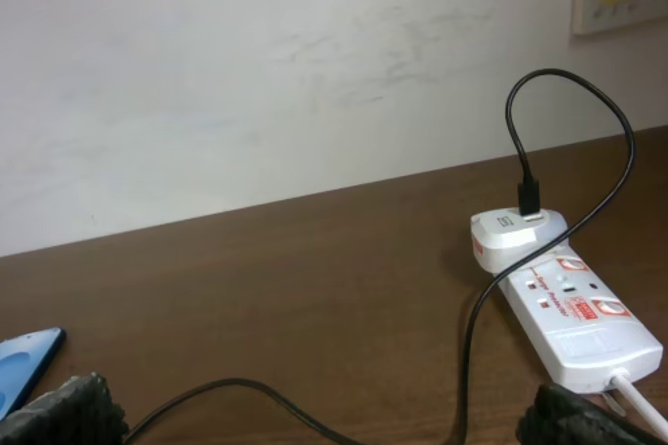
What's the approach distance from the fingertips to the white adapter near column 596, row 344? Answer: 14.9 cm.
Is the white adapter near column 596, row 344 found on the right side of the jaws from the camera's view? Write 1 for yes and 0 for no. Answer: 1
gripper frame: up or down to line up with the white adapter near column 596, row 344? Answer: Down.
